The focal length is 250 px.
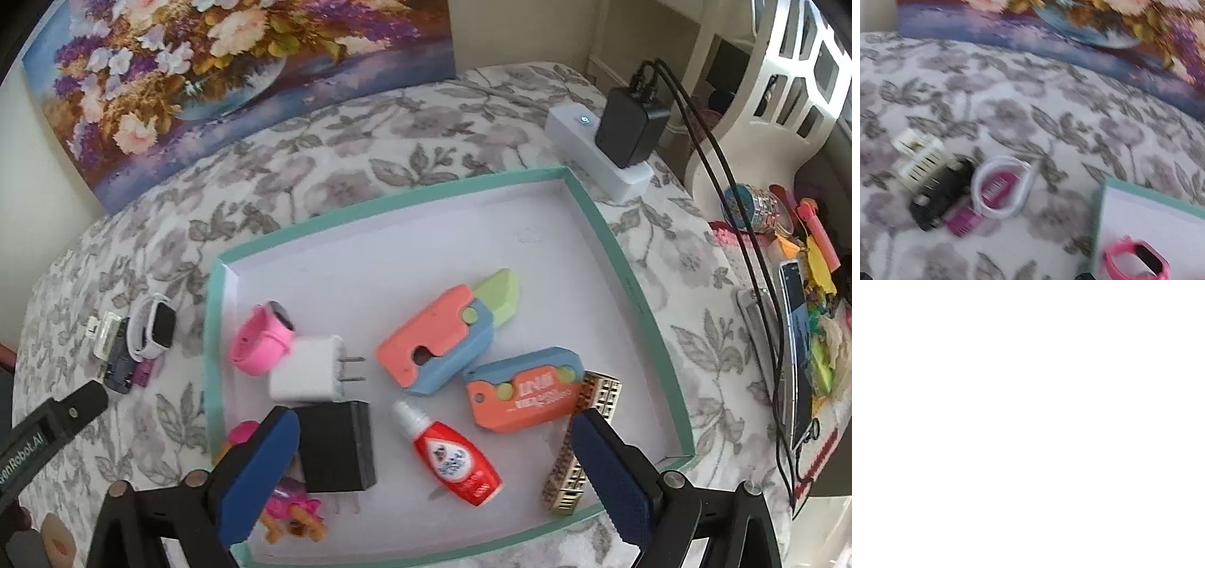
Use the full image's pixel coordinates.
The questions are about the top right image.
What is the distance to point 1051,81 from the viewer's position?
365 millimetres

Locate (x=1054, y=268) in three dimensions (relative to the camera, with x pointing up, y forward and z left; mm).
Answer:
(-113, 204, -24)

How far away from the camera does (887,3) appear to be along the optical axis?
401mm

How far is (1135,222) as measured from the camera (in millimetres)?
250

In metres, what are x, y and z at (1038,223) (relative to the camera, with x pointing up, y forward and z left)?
(-0.078, 0.228, -0.007)

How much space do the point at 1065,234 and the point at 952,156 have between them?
0.139 metres

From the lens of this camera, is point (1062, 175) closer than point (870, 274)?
No

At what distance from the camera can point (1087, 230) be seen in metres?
0.235

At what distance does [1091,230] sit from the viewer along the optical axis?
0.236 m

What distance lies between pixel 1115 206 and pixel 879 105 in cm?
30.8

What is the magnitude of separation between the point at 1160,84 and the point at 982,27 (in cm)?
31.0

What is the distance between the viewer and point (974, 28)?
38.3cm

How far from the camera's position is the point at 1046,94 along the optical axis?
34.2 cm

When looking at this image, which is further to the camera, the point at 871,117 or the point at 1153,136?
the point at 1153,136

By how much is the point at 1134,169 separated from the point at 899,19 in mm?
436

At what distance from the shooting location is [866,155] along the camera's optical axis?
0.232 metres

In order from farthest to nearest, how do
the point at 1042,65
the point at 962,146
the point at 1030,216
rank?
1. the point at 1042,65
2. the point at 962,146
3. the point at 1030,216
